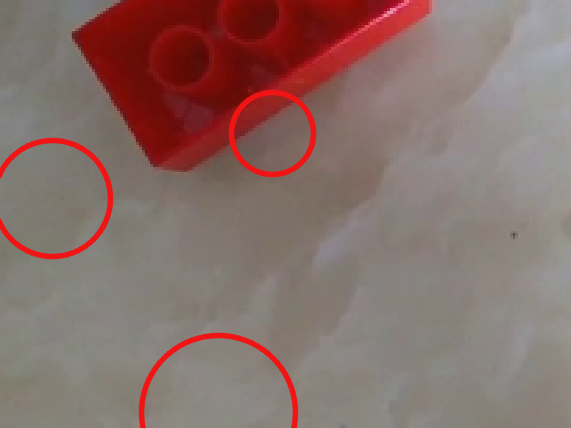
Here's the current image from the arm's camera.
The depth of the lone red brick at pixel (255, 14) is 0.157 m.
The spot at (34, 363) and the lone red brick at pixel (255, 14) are 0.092 m apart.
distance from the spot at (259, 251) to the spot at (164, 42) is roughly 0.049 m
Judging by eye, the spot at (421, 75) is 0.168 m from the camera.
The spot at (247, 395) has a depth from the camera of 0.174 m.
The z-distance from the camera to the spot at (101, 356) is 0.181 m.
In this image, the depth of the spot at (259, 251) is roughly 0.174 m.
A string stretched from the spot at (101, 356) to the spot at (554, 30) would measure 0.123 m.
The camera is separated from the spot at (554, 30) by 0.162 m.
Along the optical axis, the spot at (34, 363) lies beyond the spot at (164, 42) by 0.028 m.
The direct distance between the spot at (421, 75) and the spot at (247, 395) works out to 0.079 m.
